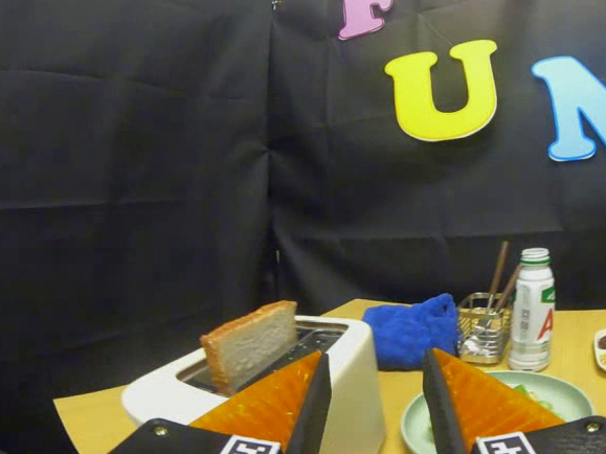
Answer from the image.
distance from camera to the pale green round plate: 10.5 inches
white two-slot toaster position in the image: (x=355, y=415)
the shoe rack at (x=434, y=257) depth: can't see any shoe rack
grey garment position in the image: not in the image
